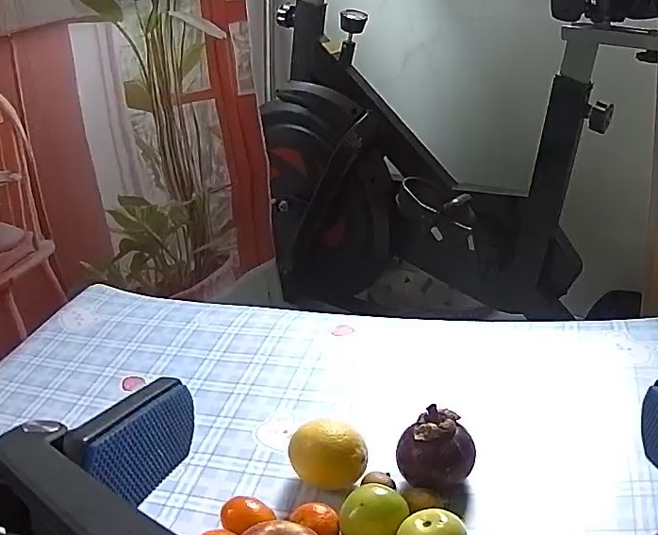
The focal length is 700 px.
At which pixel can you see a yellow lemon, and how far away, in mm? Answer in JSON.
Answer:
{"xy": [327, 453], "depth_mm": 504}

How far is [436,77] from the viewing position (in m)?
1.54

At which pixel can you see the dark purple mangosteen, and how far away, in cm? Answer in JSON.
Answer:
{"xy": [435, 448], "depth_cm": 48.7}

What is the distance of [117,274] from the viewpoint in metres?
1.25

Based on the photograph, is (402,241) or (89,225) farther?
(402,241)

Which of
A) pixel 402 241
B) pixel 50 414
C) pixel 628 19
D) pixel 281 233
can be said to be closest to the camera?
pixel 50 414

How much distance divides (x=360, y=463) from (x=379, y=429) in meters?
0.08

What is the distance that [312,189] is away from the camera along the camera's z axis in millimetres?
1488

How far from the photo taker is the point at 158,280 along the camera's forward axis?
1309mm

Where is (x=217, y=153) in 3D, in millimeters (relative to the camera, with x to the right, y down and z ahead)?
(-219, -218, 1346)

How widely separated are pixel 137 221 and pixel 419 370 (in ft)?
2.48

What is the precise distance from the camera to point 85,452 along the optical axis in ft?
0.32

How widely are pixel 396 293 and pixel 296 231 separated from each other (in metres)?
0.26

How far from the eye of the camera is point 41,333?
2.593ft

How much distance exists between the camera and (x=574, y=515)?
463 mm

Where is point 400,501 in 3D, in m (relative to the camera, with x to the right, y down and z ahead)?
(0.046, 0.161, 0.464)

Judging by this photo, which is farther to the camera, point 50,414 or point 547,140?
point 547,140

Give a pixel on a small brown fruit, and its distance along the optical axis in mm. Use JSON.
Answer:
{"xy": [379, 478], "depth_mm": 505}

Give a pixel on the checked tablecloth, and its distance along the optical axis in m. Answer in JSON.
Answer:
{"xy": [514, 363], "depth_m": 0.643}

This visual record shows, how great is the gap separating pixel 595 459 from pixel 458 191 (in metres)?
0.77

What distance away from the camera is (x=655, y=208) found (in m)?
0.72

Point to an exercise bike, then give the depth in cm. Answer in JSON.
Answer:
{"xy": [419, 156], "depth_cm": 129.3}
